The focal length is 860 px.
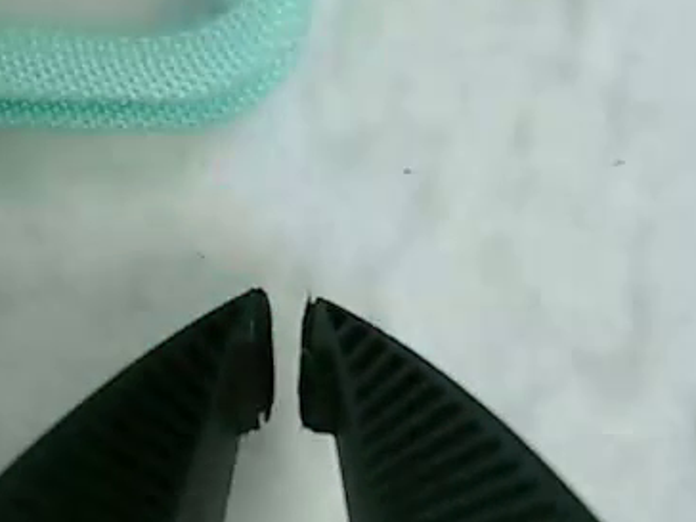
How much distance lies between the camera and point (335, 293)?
16.5cm

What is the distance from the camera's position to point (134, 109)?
15.5 cm

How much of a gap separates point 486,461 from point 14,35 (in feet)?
0.343

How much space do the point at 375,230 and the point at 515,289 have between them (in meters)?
0.031

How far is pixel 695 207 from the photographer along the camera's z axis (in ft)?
0.587

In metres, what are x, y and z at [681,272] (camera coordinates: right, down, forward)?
(0.069, 0.002, 0.178)

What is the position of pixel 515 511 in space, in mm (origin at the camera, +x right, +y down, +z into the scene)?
(18, 27, 95)

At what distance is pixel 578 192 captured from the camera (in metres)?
0.176

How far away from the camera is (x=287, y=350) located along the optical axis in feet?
0.535

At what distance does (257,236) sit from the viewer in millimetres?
163

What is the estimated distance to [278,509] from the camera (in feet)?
0.522

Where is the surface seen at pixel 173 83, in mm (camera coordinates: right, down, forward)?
(-30, -31, 148)

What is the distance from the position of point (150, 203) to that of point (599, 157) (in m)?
0.091

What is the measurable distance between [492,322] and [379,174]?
1.46 inches

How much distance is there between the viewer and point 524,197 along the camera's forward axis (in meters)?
0.174

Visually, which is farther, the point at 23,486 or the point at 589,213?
the point at 589,213

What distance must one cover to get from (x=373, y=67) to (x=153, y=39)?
44 millimetres

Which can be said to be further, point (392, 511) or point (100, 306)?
point (100, 306)

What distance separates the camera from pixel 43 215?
157mm
